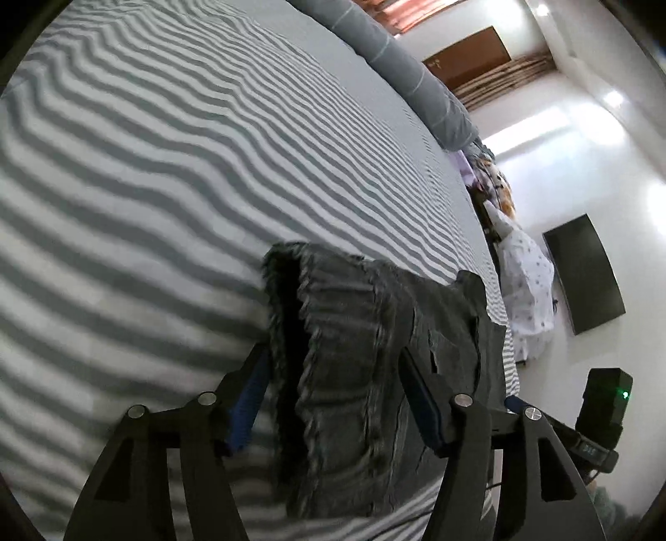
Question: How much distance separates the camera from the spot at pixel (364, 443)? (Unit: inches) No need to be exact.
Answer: approximately 4 inches

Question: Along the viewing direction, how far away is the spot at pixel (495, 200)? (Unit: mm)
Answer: approximately 1727 millimetres

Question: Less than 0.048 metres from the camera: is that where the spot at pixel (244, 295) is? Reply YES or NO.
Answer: NO

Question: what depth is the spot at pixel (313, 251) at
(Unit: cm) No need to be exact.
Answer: approximately 10 centimetres

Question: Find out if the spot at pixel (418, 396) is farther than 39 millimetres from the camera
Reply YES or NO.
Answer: YES

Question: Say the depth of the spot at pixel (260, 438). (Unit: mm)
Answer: approximately 83 millimetres

